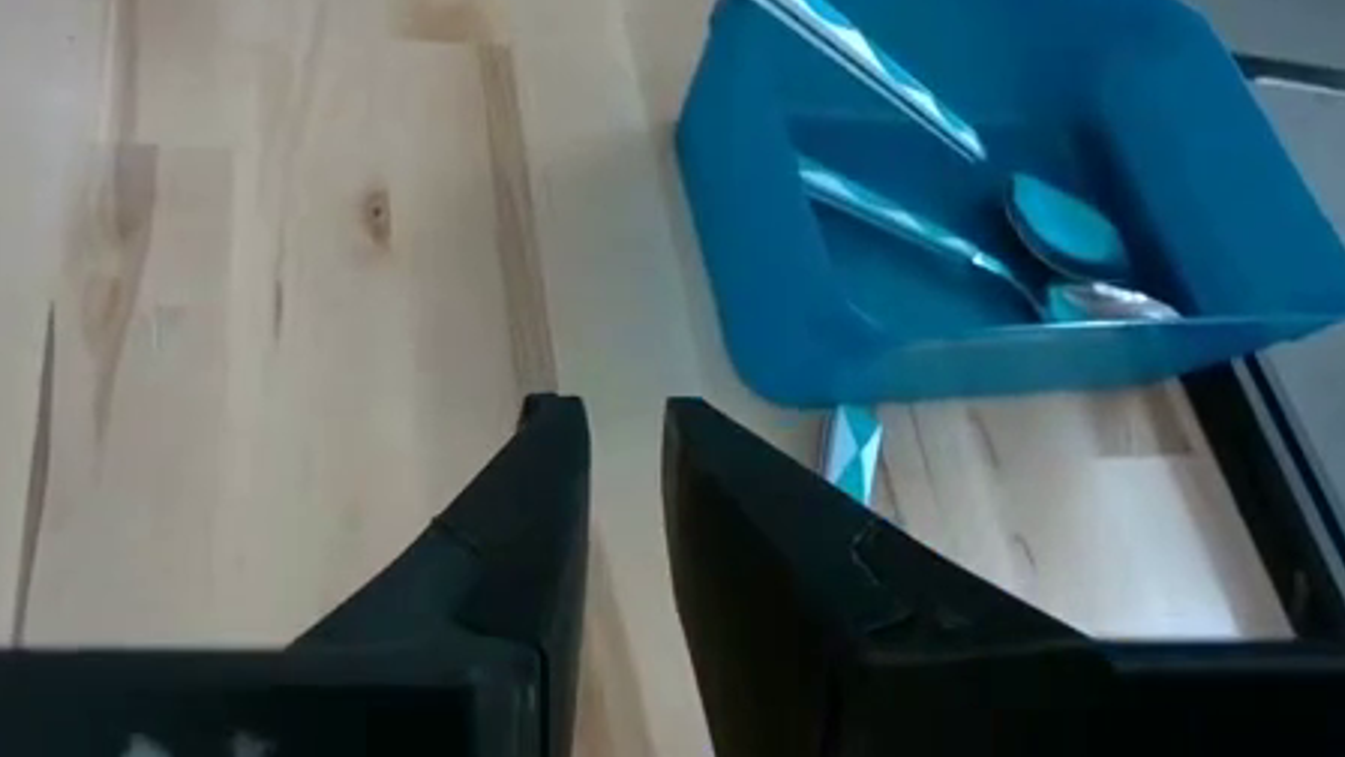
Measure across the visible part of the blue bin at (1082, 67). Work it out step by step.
Physical size ≈ 19.2 cm
Opposite edges: (685, 184), (1282, 148)
Size in pixels = sqrt((1282 - 685)^2 + (184 - 148)^2) = 598 px
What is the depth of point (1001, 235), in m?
0.345
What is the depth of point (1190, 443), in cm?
32.7
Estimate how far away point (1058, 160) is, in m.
0.373
